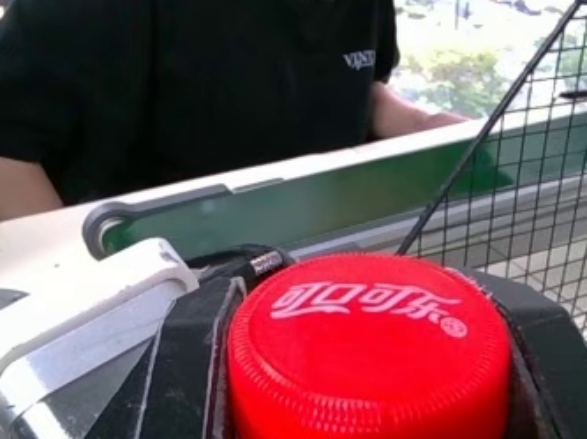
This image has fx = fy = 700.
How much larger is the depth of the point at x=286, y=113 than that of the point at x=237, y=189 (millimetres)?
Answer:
about 402 millimetres
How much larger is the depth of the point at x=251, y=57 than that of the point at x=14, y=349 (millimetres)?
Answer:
about 676 millimetres
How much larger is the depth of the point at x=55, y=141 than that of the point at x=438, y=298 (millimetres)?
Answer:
about 644 millimetres
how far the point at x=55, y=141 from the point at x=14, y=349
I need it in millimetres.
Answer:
about 640 millimetres
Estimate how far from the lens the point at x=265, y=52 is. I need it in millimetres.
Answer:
about 802 millimetres
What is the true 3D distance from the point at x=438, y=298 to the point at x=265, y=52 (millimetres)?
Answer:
about 755 millimetres
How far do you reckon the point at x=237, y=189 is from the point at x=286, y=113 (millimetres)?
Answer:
about 417 millimetres
